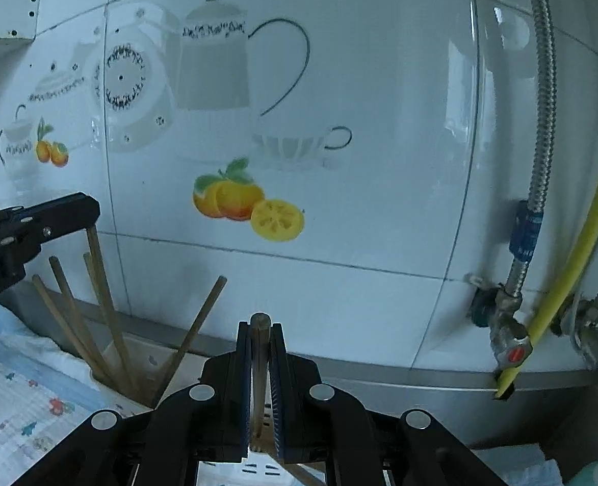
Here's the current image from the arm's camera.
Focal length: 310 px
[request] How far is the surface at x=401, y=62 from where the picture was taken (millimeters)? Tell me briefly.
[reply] From the lens, the surface at x=401, y=62 is about 200 millimeters away.
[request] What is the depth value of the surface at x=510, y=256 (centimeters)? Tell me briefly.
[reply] From where the picture was taken, the surface at x=510, y=256 is about 24.0 centimeters away.
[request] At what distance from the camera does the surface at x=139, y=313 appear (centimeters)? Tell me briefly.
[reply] The camera is separated from the surface at x=139, y=313 by 33.2 centimeters.
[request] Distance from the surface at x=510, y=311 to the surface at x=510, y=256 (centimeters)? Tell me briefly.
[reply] From the surface at x=510, y=256 to the surface at x=510, y=311 it is 5.1 centimeters.
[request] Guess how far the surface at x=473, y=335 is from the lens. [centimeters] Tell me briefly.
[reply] The camera sees the surface at x=473, y=335 at a depth of 27.7 centimeters.
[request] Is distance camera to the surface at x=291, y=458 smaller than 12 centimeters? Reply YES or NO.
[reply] YES
